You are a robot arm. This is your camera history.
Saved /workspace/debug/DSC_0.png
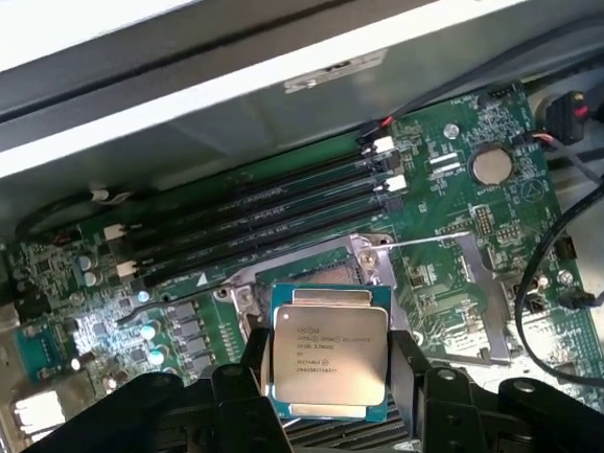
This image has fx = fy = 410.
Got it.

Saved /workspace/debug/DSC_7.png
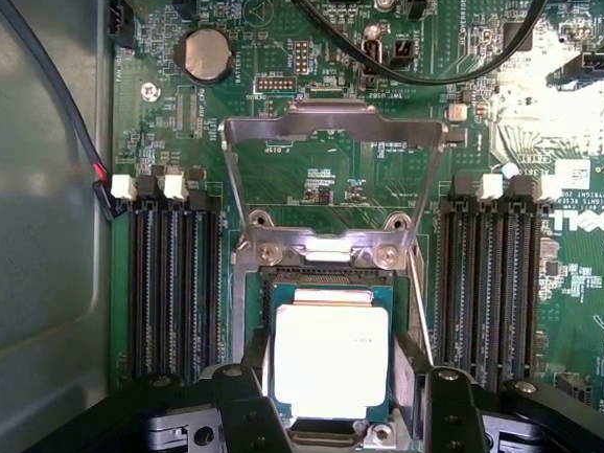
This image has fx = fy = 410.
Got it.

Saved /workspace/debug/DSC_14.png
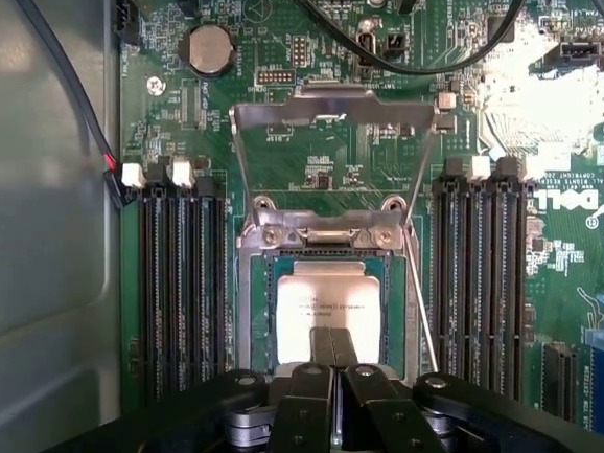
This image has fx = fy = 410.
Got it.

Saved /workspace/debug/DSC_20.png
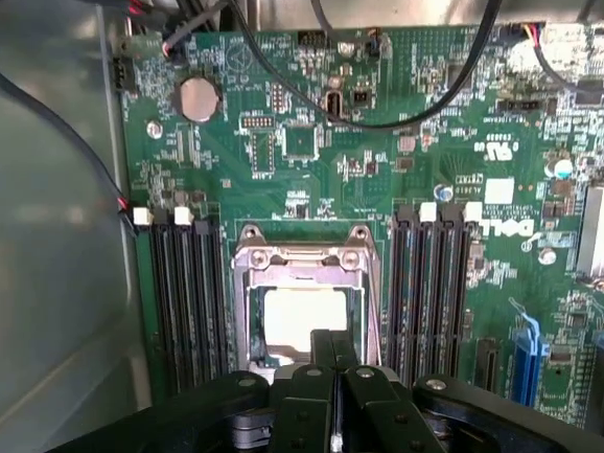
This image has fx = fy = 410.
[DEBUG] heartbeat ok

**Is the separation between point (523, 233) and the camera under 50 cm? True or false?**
True.

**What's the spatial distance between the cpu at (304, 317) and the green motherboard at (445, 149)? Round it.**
I'd say 11 cm.

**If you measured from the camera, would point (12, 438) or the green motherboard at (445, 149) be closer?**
point (12, 438)

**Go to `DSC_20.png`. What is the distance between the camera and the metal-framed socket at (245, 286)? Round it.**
Around 22 cm.

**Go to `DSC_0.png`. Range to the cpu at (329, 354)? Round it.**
About 14 cm.

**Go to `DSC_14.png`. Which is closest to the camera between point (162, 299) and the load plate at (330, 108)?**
The load plate at (330, 108) is closest.

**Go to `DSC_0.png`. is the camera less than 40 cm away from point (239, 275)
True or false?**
True.

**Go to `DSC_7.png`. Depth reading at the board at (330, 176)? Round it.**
Its depth is about 17 cm.

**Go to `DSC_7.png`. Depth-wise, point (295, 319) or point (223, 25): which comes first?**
Point (295, 319) is nearer the lens.

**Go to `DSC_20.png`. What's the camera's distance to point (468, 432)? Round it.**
It's roughly 10 cm from the lens.

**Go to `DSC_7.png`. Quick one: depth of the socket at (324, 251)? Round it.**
The socket at (324, 251) sits about 16 cm away.

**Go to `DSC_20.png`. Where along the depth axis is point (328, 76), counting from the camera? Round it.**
Estimated at 19 cm.

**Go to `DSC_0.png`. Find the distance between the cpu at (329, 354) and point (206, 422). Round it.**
Just about 5 cm.

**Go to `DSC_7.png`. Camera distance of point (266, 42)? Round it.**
It's 17 cm away.

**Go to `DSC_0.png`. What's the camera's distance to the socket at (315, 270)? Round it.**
Approximately 23 cm.

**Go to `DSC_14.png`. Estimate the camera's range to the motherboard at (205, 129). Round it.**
Looks like 18 cm.

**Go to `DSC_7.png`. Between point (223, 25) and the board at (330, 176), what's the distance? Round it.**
~8 cm

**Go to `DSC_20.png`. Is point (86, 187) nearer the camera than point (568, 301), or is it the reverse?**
point (86, 187)

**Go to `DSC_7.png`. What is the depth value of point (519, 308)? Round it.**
16 cm.

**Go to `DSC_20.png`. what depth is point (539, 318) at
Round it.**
Approximately 21 cm.

